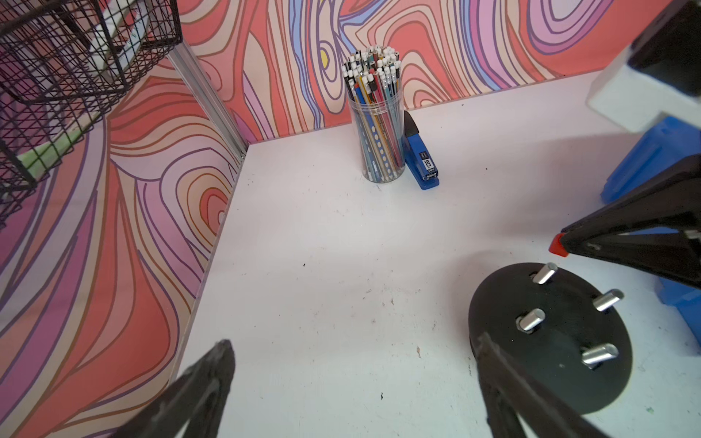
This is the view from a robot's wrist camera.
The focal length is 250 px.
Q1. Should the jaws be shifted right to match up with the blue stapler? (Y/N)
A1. Y

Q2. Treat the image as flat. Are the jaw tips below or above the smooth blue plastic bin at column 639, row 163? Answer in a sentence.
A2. The jaw tips appear below the smooth blue plastic bin at column 639, row 163 in the image.

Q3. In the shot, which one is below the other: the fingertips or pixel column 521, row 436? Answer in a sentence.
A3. In the shot, pixel column 521, row 436 is below the fingertips.

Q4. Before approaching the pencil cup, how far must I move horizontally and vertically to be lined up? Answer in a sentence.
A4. 0.039 m to the right and 0.042 m up should do it.

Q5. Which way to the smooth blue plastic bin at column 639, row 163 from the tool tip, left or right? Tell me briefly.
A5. Right, that's it.

